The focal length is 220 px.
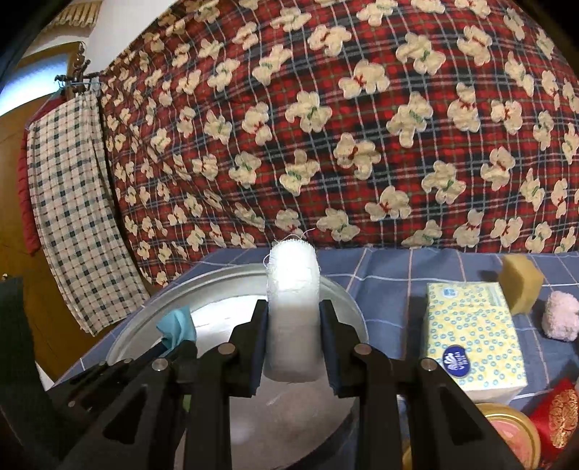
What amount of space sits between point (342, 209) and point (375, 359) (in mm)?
327

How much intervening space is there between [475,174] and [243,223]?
48.2cm

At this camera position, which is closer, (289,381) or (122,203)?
(289,381)

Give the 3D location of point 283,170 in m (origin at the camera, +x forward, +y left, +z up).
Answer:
(0.378, 0.015, 0.139)

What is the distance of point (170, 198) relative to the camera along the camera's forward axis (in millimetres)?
598

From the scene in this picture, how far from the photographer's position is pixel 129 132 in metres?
0.545

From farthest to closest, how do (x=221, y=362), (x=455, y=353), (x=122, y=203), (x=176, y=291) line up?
(x=122, y=203) → (x=176, y=291) → (x=455, y=353) → (x=221, y=362)

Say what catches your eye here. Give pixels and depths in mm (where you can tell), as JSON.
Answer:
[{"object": "white roll", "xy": [293, 289], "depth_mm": 113}, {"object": "red embroidered pouch", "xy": [556, 416]}, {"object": "blue cloth", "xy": [391, 268], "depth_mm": 329}, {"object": "boxy tissue pack", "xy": [474, 336], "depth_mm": 122}, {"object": "yellow sponge", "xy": [519, 280]}, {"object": "gold-rimmed round tin", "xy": [510, 434]}]

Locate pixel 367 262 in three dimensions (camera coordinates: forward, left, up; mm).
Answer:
(360, -127, -22)

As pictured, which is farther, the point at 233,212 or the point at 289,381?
the point at 233,212

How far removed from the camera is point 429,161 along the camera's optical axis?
27.2 centimetres

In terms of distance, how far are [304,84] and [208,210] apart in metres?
0.387

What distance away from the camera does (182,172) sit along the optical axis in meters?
0.480

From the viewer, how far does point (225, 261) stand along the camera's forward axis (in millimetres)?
490

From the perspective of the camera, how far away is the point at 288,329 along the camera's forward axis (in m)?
0.102

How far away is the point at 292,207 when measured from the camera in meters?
0.410

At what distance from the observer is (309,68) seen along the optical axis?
263mm

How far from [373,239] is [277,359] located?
0.333 meters
